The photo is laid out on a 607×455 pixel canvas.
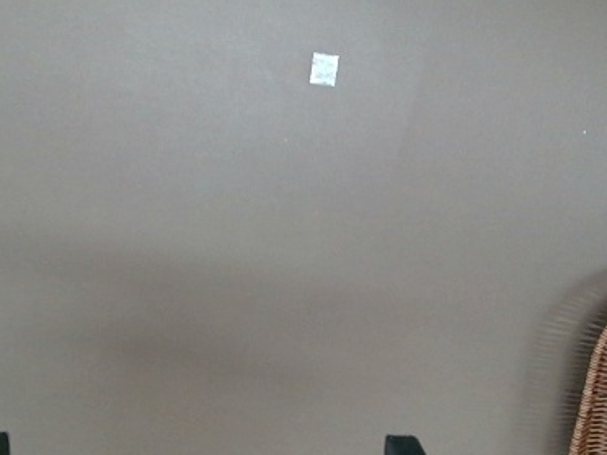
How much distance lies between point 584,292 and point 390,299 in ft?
0.635

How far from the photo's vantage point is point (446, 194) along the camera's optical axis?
0.623 metres

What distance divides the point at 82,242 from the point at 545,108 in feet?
1.501

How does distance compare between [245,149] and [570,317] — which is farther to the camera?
[570,317]

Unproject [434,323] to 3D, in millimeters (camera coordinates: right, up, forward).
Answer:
(128, -95, 643)

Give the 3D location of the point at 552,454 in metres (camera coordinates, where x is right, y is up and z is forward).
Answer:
(0.253, -0.232, 0.680)

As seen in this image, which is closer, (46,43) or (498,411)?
(46,43)

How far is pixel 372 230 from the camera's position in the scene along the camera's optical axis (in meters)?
0.619

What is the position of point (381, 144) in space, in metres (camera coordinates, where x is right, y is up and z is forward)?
(0.072, 0.079, 0.607)

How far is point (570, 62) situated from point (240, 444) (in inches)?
19.17

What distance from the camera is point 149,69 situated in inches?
22.26

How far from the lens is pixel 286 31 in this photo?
0.577 meters

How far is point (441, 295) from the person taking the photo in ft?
2.095

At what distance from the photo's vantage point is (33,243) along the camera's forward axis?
576 millimetres

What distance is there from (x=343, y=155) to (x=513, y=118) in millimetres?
165

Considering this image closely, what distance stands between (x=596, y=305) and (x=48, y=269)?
538mm

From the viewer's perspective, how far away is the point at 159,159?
0.580 m

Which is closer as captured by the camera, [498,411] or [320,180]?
[320,180]

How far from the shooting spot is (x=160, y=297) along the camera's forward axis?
1.970ft

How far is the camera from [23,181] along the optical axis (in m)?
0.565

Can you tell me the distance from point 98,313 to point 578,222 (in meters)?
0.474
